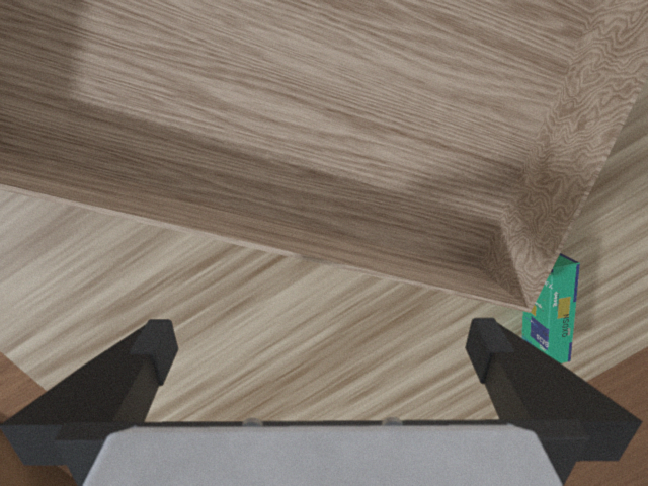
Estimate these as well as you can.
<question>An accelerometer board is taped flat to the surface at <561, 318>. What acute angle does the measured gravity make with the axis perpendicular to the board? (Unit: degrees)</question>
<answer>0</answer>
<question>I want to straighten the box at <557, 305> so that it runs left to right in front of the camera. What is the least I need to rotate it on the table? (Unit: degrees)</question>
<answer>82</answer>
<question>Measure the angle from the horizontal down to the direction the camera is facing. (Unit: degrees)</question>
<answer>70</answer>
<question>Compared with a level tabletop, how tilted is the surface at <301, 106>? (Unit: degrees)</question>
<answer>0</answer>
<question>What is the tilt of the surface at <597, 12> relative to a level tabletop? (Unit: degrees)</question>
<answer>90</answer>
